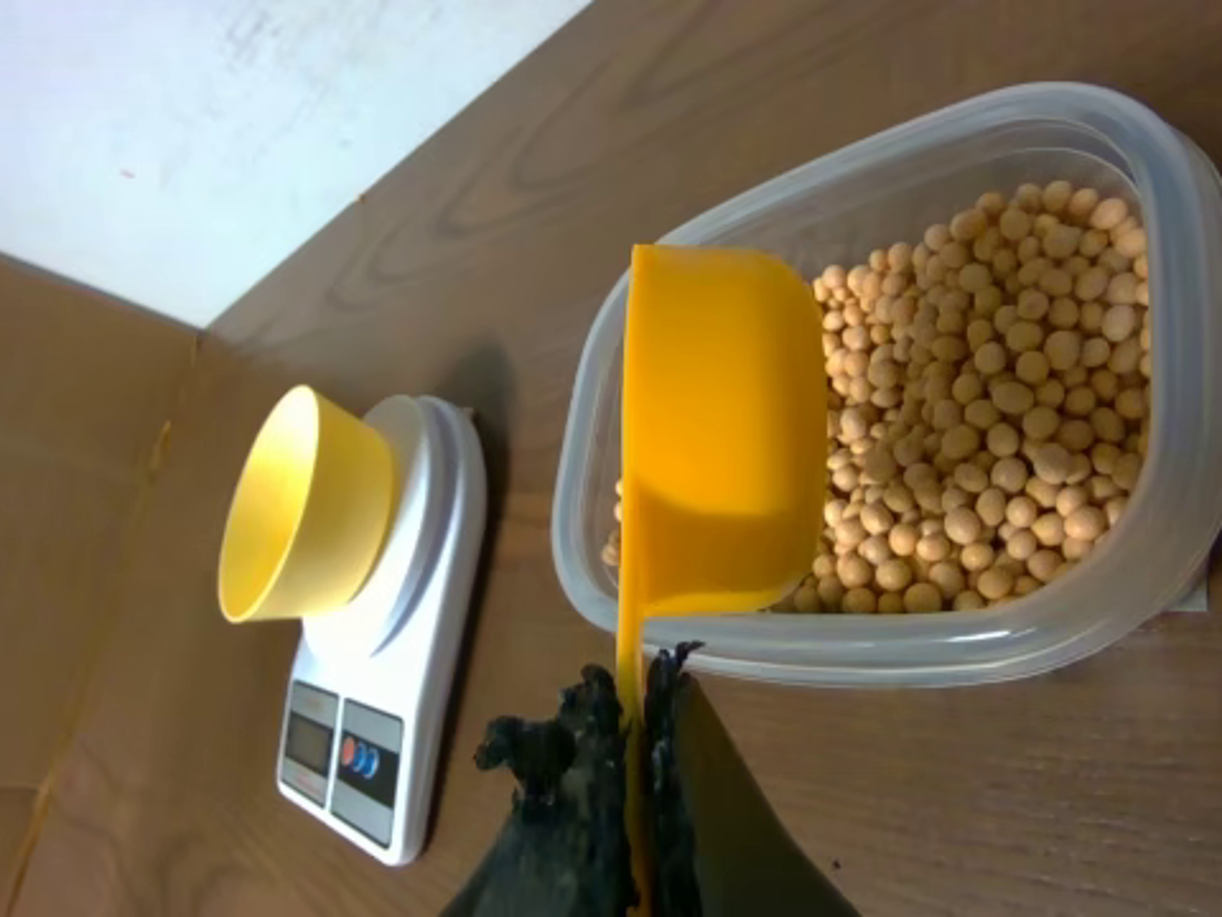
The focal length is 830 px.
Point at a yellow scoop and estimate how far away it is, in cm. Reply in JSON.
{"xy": [724, 327], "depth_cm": 10.7}
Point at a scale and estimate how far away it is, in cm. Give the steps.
Pixel: (372, 671)
Edge pixels: (342, 835), (425, 397)
Span in pixels = sqrt((425 - 342)**2 + (835 - 397)**2) = 446 px
Physical span ~ 21.4 cm
Depth = focal length * physical span / span in pixels = 830 * 21.4 / 446 = 39.8 cm
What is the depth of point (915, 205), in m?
0.192
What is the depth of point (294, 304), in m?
0.809
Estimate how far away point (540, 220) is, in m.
0.462
